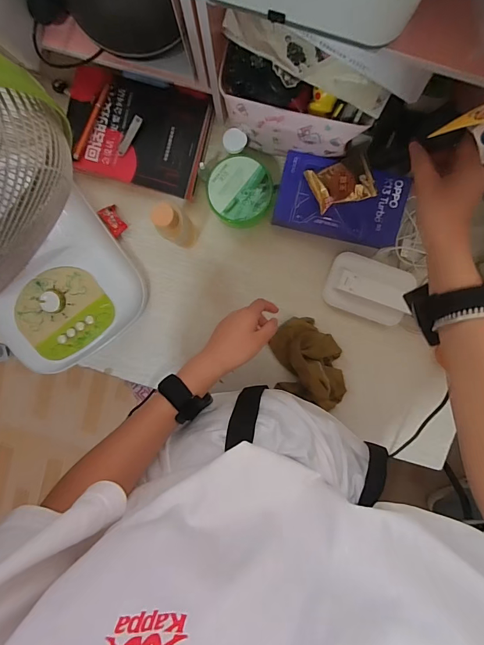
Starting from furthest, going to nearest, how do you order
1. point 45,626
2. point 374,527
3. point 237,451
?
point 237,451 → point 374,527 → point 45,626

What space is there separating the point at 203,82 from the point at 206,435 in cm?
44.1

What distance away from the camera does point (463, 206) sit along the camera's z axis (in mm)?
357

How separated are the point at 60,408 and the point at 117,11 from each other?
1334mm

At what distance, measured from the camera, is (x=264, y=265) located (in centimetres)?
57.7

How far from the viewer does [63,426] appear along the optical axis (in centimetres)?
139.3

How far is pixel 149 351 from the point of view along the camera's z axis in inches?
23.80

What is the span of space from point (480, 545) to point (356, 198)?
16.55 inches

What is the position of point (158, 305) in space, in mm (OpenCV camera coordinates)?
(-141, -29, 604)

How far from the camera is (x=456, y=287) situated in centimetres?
36.0

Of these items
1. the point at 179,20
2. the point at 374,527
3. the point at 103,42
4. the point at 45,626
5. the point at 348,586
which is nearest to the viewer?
the point at 45,626

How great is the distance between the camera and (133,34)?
407mm

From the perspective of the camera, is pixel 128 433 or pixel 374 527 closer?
pixel 374 527

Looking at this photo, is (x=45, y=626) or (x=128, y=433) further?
(x=128, y=433)

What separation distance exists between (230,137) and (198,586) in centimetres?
52.4

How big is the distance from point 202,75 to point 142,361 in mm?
425

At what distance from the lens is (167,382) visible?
15.97 inches

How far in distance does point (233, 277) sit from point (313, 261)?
13.3 centimetres

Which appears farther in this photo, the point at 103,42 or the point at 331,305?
the point at 331,305

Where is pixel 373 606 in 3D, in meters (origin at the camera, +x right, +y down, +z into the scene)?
(0.081, 0.174, 0.218)

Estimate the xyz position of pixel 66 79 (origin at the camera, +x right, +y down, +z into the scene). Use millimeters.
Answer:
(-278, -386, 566)

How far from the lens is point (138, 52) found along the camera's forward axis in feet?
1.41

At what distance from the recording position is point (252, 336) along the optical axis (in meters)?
0.44
